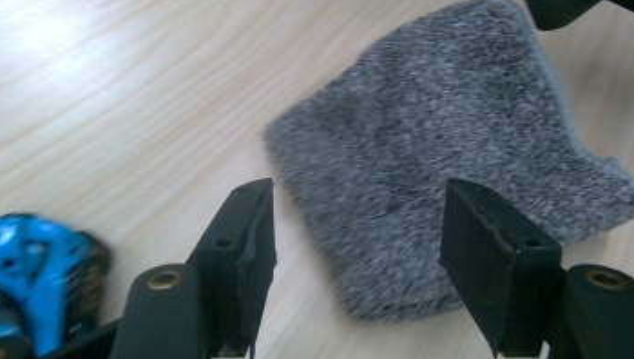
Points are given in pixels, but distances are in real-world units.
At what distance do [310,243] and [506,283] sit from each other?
114 millimetres

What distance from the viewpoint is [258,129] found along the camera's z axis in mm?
213

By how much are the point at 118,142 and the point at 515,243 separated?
0.187 meters

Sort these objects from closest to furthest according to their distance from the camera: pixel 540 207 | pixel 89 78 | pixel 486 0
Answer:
pixel 540 207 → pixel 486 0 → pixel 89 78

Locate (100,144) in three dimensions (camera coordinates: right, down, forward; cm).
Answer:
(-10.7, -1.7, 19.6)

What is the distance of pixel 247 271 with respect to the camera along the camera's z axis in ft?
0.248

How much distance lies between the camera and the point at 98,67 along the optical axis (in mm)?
221

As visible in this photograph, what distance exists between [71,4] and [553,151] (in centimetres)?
28.3

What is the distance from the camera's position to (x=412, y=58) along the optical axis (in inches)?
7.15

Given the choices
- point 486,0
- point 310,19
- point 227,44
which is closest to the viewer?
point 486,0

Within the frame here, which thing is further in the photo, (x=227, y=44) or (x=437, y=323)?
(x=227, y=44)

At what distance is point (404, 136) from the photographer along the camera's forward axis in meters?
0.174

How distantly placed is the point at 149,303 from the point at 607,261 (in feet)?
0.736

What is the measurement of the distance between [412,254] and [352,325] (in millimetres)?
40

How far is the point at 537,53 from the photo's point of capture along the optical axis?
177 millimetres

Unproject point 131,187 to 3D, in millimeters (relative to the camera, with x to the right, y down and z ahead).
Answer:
(-87, 4, 185)

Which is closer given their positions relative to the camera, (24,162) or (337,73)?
(24,162)

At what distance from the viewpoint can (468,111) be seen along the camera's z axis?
0.176 meters

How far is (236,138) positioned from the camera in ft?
0.681

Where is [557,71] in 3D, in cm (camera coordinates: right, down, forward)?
(16.9, -7.6, 27.4)

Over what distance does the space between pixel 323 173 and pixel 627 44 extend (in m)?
0.289

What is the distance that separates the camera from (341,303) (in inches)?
6.64

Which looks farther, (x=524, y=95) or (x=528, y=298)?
(x=524, y=95)
